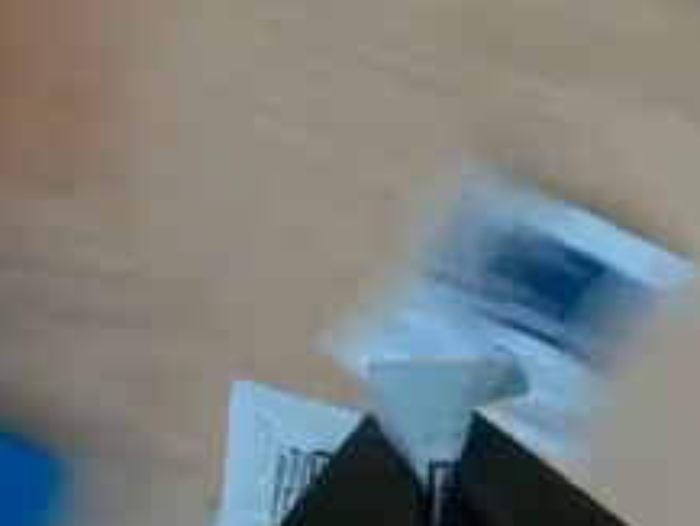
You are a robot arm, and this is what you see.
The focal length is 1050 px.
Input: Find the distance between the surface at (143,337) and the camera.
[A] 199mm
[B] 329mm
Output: A
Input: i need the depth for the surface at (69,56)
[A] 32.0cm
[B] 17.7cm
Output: B
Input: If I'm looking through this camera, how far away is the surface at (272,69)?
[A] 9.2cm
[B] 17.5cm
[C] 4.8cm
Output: B
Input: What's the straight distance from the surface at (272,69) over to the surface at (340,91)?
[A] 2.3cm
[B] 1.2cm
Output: B
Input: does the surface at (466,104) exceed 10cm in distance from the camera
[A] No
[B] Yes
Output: B
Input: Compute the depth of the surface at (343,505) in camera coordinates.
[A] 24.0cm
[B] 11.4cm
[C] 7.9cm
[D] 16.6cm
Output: C
